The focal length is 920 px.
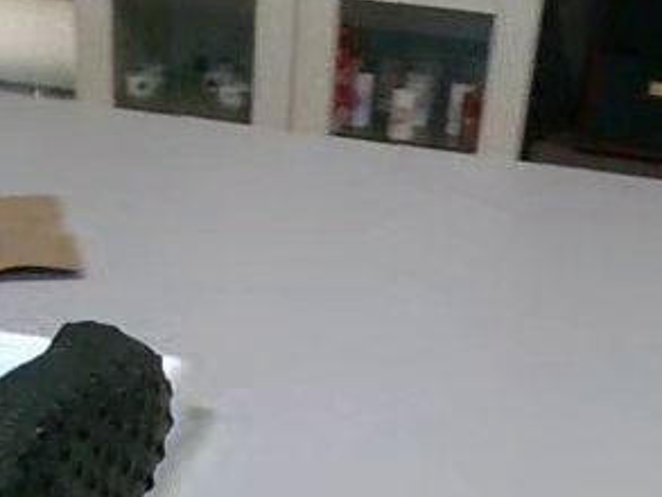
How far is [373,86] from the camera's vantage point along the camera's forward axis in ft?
4.64

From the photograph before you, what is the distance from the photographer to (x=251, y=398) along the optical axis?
0.43 metres

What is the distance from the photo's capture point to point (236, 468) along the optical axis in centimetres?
37.6

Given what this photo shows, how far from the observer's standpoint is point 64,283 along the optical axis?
21.17 inches

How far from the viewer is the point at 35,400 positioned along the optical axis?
81 mm

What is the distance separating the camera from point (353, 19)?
4.413ft

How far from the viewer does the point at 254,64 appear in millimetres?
1394

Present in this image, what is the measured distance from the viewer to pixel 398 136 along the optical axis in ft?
4.62
